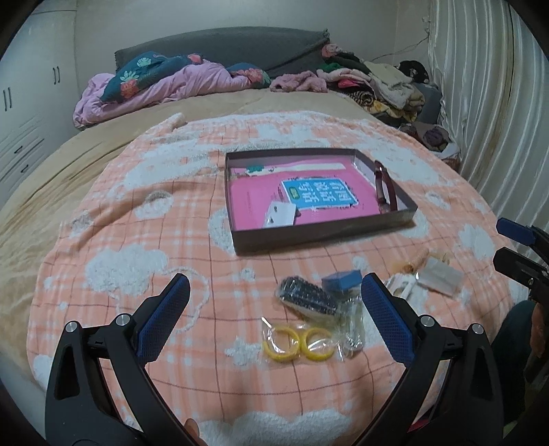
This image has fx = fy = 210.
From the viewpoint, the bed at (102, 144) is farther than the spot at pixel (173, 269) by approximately 389 millimeters.
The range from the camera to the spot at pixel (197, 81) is 1122 millimeters.
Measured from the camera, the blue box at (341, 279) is 198 millimeters away.
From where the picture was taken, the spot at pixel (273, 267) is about 251 millimeters away.
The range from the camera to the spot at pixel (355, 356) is 175 millimeters.
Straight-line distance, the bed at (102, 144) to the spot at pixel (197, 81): 809 millimeters.
